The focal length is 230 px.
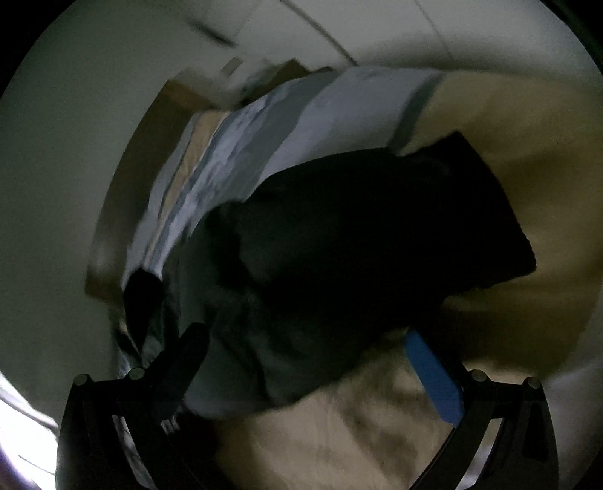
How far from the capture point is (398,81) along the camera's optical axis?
0.522 feet

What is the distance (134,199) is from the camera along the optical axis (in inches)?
51.42

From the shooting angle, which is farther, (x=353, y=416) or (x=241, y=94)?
(x=241, y=94)

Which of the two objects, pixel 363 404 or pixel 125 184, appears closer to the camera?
pixel 363 404

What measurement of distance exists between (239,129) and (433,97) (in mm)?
460

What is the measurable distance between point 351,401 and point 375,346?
3.4cm

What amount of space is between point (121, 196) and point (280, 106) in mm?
1596

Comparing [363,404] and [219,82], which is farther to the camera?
[219,82]

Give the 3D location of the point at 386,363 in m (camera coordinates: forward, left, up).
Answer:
(0.101, -0.040, -0.053)

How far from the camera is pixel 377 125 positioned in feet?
0.531

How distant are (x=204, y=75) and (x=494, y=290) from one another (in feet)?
6.165

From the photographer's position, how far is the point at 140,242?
1.248 metres

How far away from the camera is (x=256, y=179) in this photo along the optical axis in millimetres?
277

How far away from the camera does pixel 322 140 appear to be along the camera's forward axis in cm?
20.7

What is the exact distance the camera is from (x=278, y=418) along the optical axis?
132 millimetres

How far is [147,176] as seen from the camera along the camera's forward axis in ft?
4.205

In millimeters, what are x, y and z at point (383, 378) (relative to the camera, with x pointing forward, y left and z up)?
(99, -38, -61)
